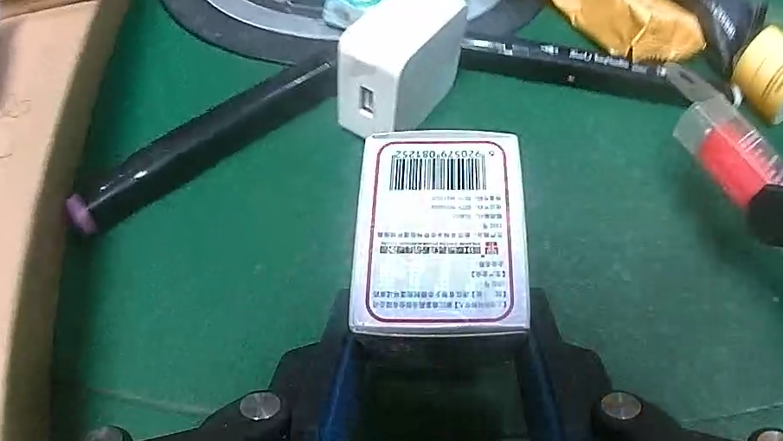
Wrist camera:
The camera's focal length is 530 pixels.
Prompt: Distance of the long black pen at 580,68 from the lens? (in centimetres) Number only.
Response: 21.8

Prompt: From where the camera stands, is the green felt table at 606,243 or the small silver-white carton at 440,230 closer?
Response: small silver-white carton

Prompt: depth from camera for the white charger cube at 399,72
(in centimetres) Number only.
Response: 16.3

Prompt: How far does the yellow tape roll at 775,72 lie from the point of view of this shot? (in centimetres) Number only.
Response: 21.3

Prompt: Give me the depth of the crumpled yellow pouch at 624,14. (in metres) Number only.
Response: 0.227

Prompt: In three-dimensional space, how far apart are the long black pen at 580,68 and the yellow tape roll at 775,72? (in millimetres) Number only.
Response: 100

